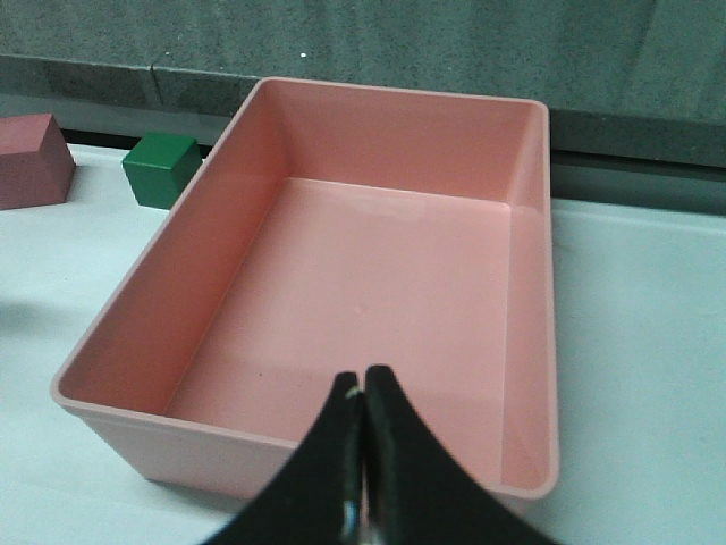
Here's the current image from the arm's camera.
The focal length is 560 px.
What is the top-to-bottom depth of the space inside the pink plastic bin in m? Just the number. 0.097
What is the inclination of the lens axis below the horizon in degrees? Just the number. 47
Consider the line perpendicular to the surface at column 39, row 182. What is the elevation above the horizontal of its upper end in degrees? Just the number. 3
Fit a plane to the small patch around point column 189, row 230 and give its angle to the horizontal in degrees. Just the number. 85
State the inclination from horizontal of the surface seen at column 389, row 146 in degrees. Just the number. 88
